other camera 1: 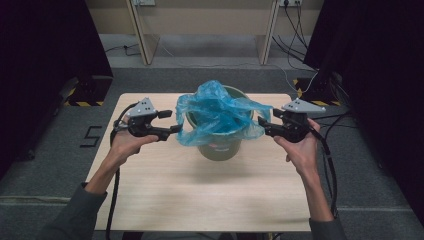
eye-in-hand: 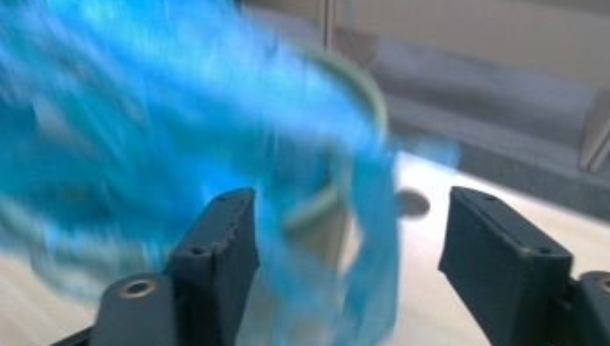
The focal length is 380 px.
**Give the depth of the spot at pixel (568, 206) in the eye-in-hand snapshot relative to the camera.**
around 130.9 cm

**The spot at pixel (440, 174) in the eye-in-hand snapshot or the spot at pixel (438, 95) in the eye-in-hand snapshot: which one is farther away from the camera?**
the spot at pixel (438, 95) in the eye-in-hand snapshot

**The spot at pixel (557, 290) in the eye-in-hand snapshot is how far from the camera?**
around 6.8 cm

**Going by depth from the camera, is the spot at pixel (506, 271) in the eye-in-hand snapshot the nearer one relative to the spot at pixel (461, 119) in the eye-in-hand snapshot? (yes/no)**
yes

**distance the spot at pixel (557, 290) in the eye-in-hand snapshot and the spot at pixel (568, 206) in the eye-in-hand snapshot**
around 152.7 cm

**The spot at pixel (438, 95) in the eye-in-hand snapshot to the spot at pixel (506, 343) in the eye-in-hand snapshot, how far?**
around 196.7 cm

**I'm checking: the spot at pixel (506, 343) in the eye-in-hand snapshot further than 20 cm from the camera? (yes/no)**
no

